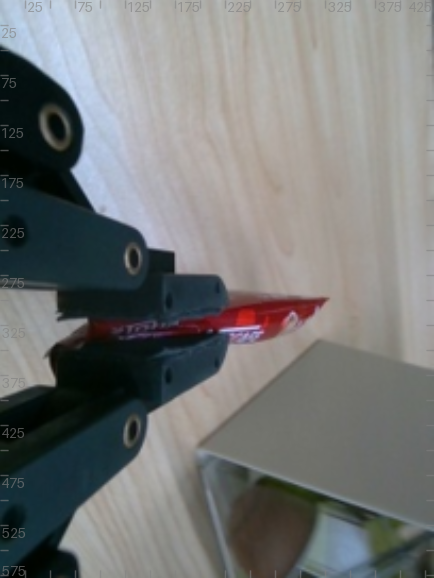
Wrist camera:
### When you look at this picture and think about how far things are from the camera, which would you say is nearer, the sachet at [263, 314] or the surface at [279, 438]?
The sachet at [263, 314].

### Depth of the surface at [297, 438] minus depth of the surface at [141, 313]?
14 centimetres.

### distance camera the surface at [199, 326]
10 centimetres.

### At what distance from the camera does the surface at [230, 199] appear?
22 centimetres.

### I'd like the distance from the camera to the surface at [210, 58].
19 centimetres.

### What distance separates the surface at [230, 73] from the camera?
20 centimetres.

